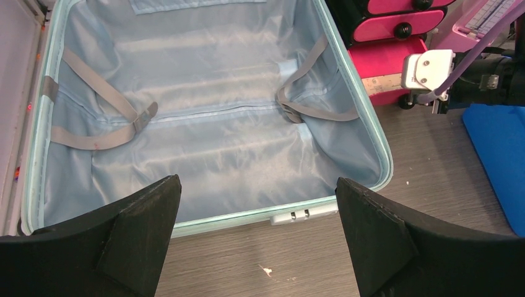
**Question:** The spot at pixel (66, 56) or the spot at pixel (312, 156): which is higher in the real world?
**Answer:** the spot at pixel (66, 56)

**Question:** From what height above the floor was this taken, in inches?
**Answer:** approximately 16.3in

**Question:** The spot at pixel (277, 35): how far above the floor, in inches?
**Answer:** approximately 0.8in

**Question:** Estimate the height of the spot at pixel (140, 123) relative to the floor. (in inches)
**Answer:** approximately 1.0in

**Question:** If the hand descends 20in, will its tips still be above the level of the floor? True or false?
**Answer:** false

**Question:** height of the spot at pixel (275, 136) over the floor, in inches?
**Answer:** approximately 1.1in

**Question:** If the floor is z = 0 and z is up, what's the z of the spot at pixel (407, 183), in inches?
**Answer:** approximately 0.0in

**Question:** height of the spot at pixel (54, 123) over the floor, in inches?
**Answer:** approximately 4.0in

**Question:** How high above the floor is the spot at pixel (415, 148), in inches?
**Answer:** approximately 0.0in

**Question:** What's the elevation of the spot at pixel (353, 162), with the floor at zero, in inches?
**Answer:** approximately 2.8in

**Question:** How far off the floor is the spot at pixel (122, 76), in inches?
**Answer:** approximately 0.8in

